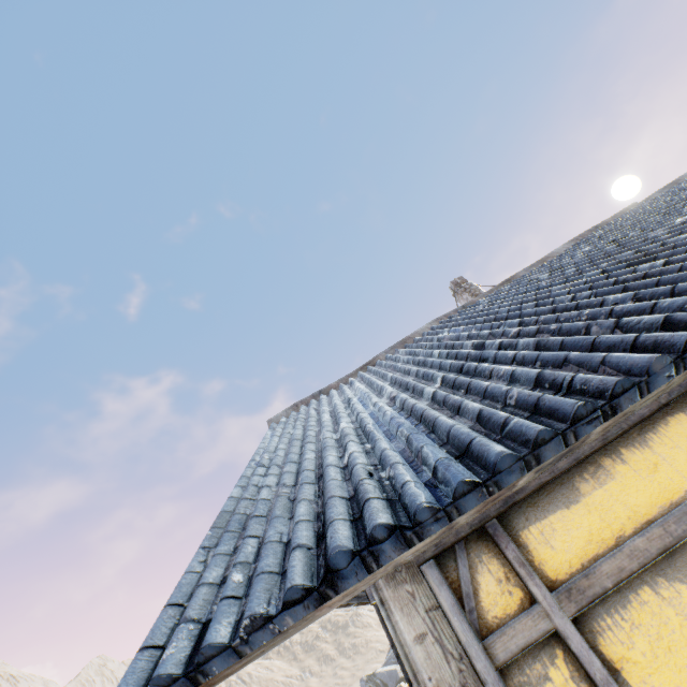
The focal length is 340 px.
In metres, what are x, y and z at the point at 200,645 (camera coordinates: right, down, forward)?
(-0.57, 1.20, 1.36)

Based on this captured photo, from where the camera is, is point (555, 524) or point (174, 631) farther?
point (555, 524)

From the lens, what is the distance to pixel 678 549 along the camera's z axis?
153cm

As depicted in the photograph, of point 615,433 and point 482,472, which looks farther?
point 615,433

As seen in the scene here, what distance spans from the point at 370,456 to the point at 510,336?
166 cm

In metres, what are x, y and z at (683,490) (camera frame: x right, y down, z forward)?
(1.63, 0.70, 1.65)

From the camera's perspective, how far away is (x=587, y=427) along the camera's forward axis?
1.39 metres

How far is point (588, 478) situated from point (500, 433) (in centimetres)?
64

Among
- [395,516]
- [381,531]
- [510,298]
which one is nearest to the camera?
[381,531]

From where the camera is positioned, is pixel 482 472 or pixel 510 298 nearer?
pixel 482 472

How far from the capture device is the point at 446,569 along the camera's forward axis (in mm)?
1717

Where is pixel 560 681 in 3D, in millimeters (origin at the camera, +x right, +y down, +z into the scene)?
(889, 1381, 1405)

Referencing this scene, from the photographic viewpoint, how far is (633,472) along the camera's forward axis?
1.74 metres

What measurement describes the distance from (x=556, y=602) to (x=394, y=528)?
33.9 inches

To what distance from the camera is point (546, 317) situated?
2.74 metres

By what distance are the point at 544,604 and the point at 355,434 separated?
1570mm

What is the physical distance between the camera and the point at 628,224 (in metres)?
4.89

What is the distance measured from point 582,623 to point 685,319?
4.65 ft

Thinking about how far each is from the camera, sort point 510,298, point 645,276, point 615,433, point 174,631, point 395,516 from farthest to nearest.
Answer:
point 510,298 → point 645,276 → point 615,433 → point 174,631 → point 395,516

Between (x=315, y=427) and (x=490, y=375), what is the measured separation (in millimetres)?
2080

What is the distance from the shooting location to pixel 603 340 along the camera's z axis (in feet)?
5.93

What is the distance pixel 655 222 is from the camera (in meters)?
4.00

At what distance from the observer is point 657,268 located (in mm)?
2355
